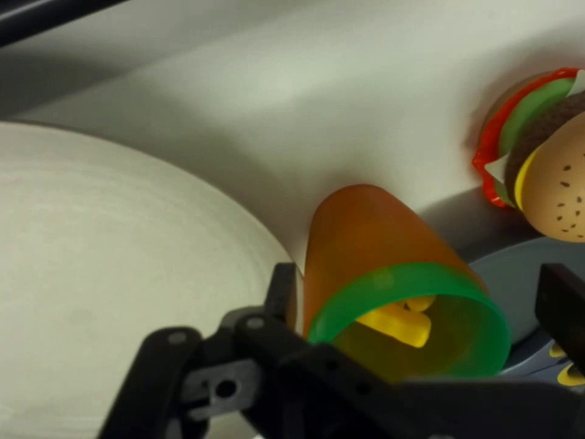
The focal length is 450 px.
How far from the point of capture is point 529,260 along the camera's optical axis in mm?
261

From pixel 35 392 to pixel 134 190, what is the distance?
0.529 feet

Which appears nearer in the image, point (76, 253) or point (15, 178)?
point (15, 178)

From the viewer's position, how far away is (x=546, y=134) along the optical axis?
0.176 meters

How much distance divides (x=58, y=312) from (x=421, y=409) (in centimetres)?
22.9

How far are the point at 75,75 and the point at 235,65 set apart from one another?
0.063 meters

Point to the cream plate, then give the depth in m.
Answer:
(88, 274), 0.238 m

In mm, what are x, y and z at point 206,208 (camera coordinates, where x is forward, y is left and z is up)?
(216, 41, 5)

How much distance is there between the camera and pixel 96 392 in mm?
289

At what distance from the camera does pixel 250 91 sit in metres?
0.194

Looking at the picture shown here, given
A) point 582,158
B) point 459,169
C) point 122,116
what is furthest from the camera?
point 459,169

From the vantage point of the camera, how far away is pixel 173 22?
17.7cm

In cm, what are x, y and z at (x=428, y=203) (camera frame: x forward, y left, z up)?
(23.8, -7.4, 0.8)

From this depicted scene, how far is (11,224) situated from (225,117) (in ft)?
0.366

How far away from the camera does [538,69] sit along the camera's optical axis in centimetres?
20.0

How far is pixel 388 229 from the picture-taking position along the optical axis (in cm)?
17.8

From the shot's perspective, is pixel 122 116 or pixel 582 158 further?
pixel 122 116

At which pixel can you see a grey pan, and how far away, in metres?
(515, 277), 0.269 metres

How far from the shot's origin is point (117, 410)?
0.293 ft
